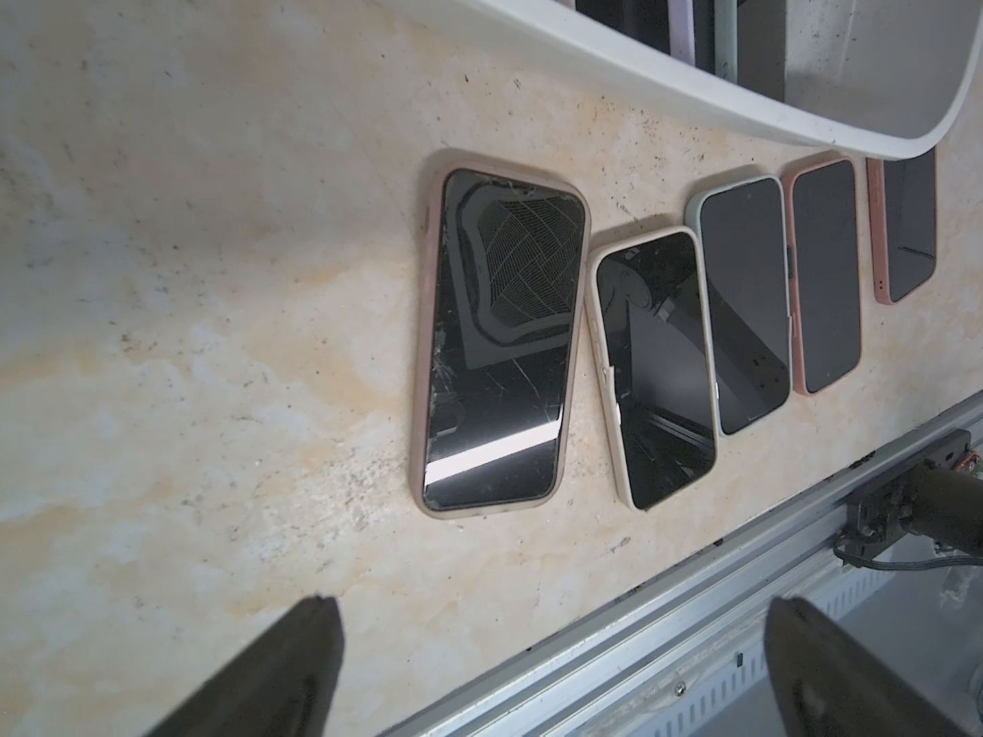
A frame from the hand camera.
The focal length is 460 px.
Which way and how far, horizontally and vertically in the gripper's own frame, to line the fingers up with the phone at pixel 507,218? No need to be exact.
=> Left: 13 millimeters, up: 42 millimeters.
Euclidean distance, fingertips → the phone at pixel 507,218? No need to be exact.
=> 157 millimeters.
